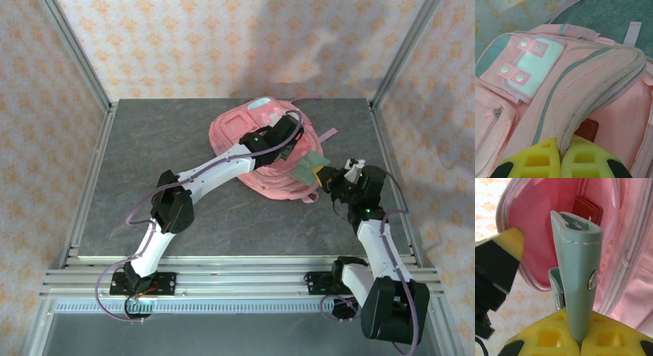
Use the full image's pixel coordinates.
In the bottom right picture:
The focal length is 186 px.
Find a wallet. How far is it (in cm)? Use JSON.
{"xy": [577, 275], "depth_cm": 5.9}
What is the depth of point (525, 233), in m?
0.22
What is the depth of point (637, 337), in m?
0.07
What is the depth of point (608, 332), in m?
0.07
